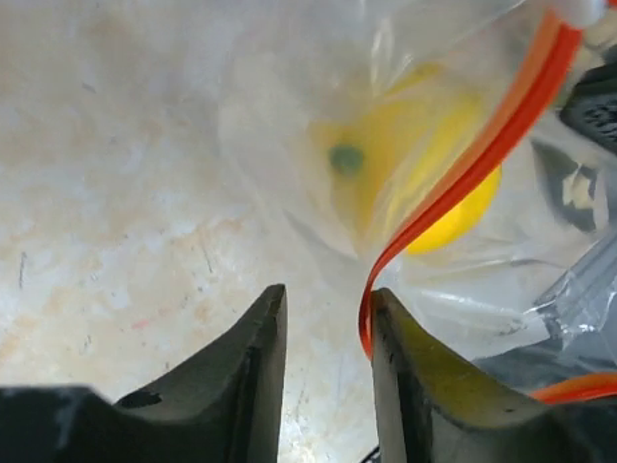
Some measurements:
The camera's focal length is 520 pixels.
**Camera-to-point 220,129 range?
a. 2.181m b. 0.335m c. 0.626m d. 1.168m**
b

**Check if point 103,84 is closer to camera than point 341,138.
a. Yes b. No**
a

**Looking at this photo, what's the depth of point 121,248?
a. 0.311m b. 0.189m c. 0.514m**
a

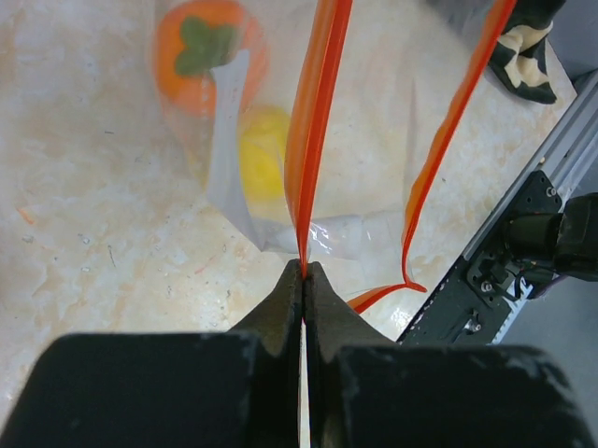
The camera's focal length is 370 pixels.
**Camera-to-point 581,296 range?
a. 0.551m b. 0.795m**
a

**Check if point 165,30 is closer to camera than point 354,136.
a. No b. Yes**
b

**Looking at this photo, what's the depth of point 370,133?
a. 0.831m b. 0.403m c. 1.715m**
b

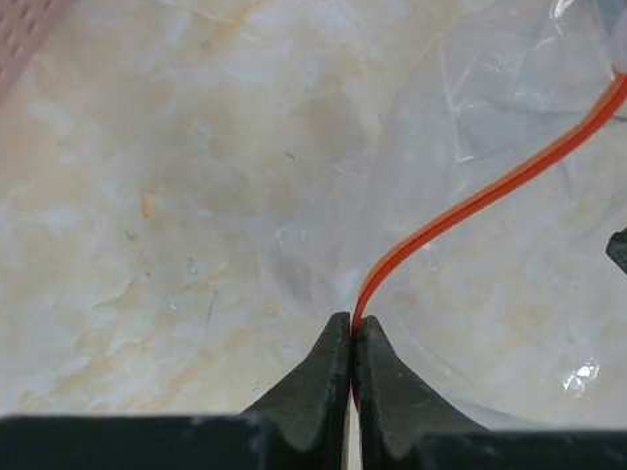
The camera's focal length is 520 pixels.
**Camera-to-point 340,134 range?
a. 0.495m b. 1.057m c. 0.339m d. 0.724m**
c

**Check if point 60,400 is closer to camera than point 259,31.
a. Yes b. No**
a

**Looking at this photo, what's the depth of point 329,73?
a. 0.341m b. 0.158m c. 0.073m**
a

